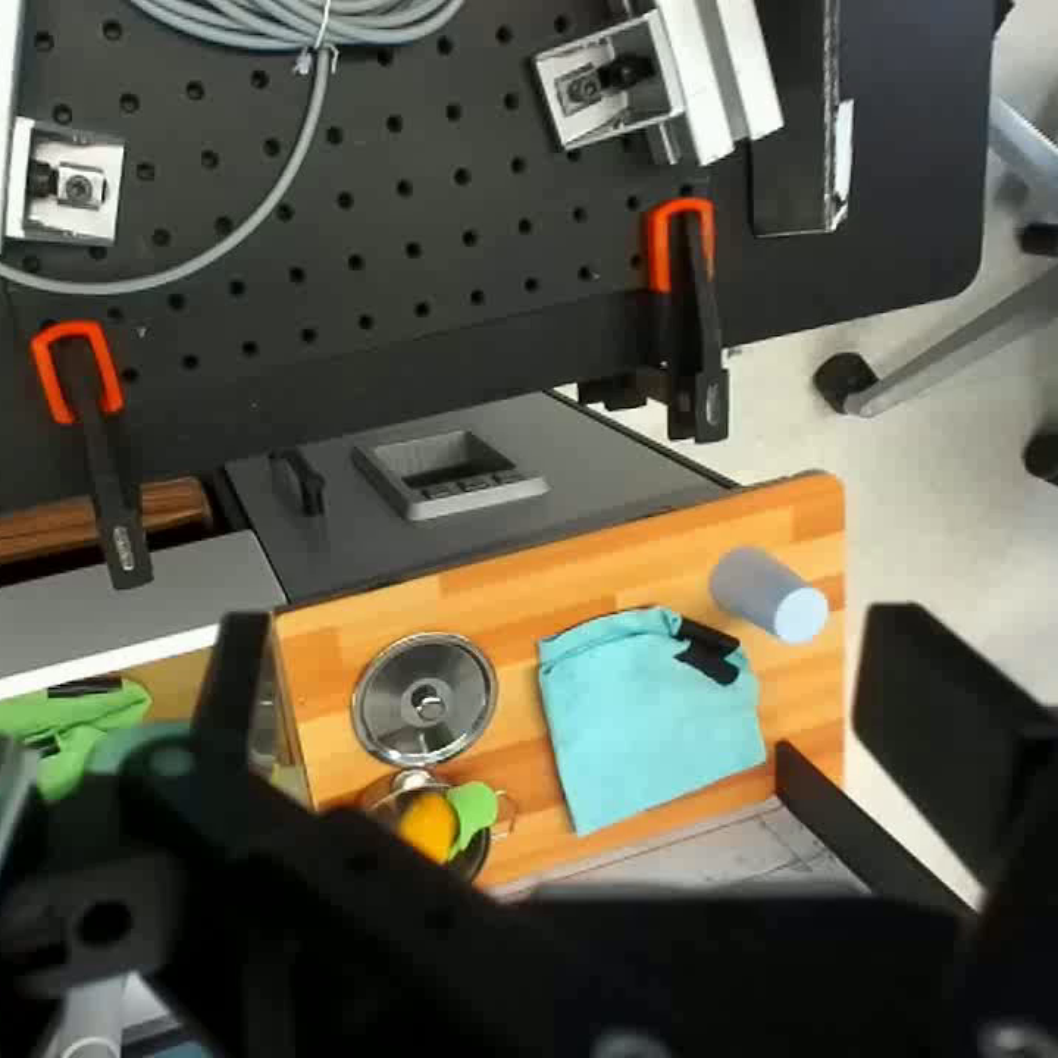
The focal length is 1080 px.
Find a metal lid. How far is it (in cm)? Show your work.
Position in the image: (425, 688)
Edge pixels: (353, 700), (494, 700)
Span in pixels = 494 - 353 = 141 px
Physical span ≈ 9.5 cm
Distance from the camera = focal length × physical span / span in pixels = 1080 × 9.5 / 141 = 72.8 cm
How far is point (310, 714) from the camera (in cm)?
68.8
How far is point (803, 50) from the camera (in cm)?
46.9
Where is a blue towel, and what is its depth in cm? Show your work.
Position in the image: (654, 729)
Edge pixels: (551, 738), (754, 678)
Span in pixels = √((754 - 551)² + (738 - 678)²) = 212 px
Physical span ≈ 15.3 cm
Distance from the camera = focal length × physical span / span in pixels = 1080 × 15.3 / 212 = 77.9 cm
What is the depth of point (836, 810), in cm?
77.1
